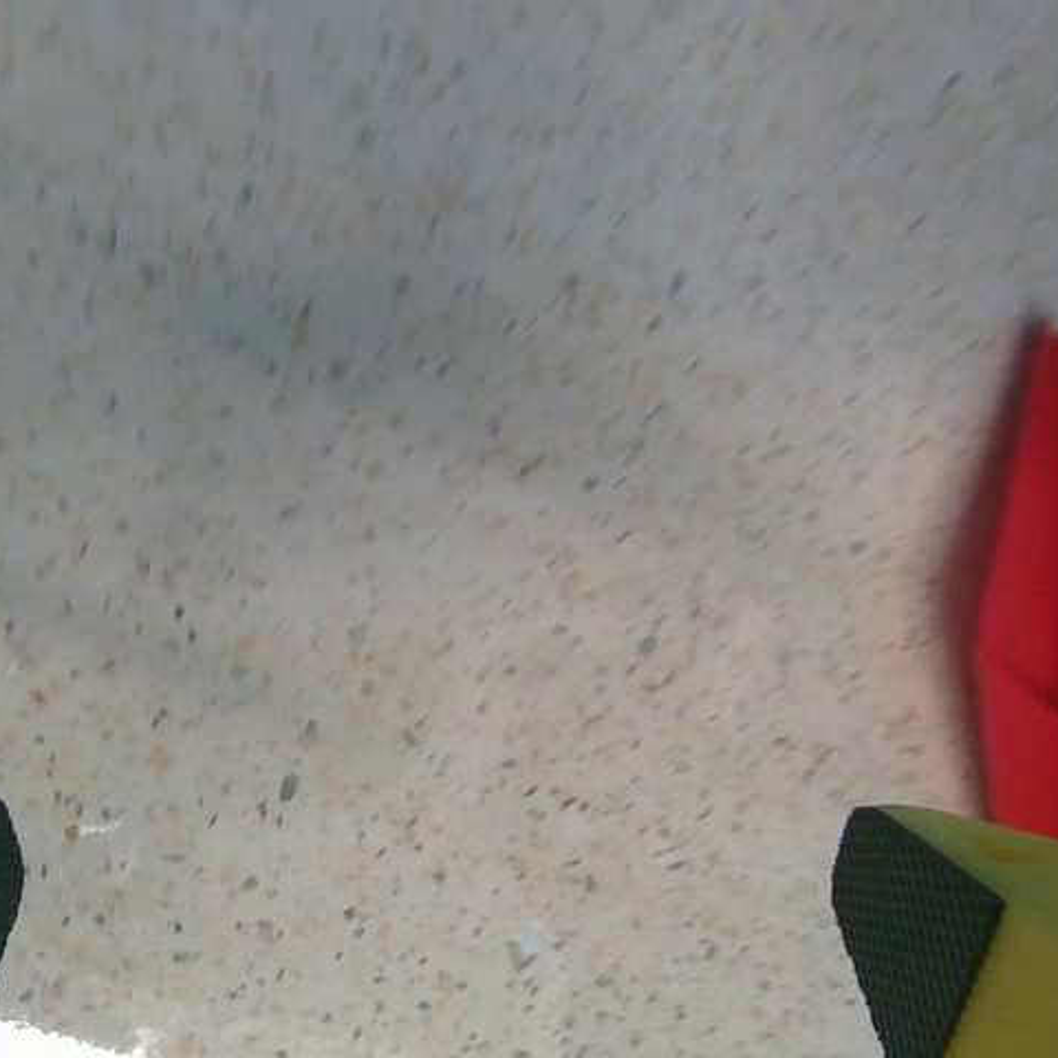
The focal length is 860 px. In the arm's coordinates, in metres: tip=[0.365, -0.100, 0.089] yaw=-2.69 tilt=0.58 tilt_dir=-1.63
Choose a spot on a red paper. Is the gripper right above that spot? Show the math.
Red paper: at (1048, 629)
Going straight down, the gripper lands at: (300, 708)
Offset right in the picture ≈ 0.198 m
Offset up in the picture ≈ 0.011 m
Picture right, in the arm's axes = (cos(yaw), sin(yaw)) = (cos(-2.69), sin(-2.69)) = (-0.900, -0.436)
Picture up, in the arm's axes = (-sin(yaw), cos(yaw)) = (0.436, -0.900)
Move = offset right * picture right + offset up * picture up = 0.198 * (-0.900, -0.436) + 0.011 * (0.436, -0.900) = (-0.173, -0.096) m
Goal = tip + move = (0.365, -0.100) + (-0.173, -0.096) = (0.192, -0.196) m
Distance to move = sqrt((-0.173)^2 + (-0.096)^2) = 0.198 m
Lined up (within 0.02 m)? 0.198 >= 0.02, so no
